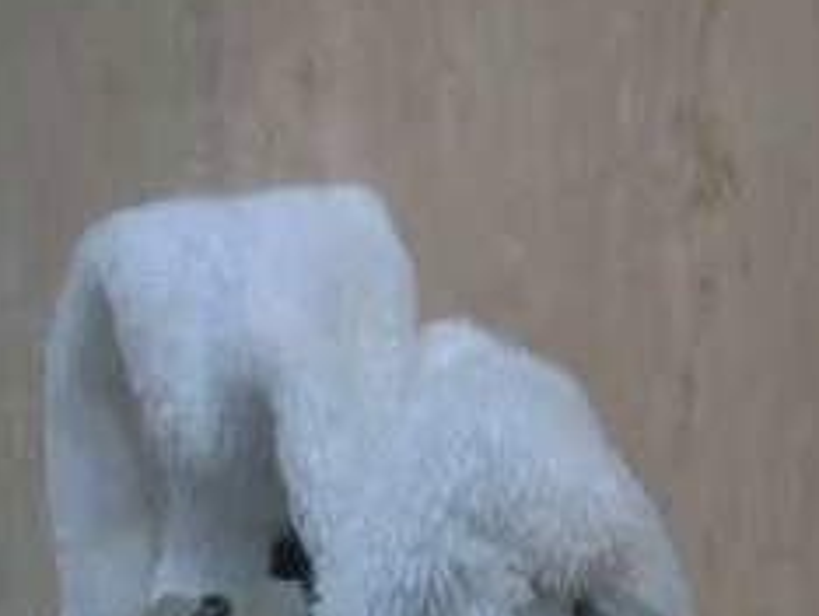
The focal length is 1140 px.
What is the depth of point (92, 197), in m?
0.254
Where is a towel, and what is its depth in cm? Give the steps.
Pixel: (250, 390)
Opposite edges: (47, 441), (603, 441)
Apparent span = 603 - 47 = 556 px
True span ≈ 9.8 cm
Distance from the camera = focal length * true span / apparent span = 1140 * 9.8 / 556 = 20.1 cm
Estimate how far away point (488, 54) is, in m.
0.258
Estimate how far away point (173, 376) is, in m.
0.193
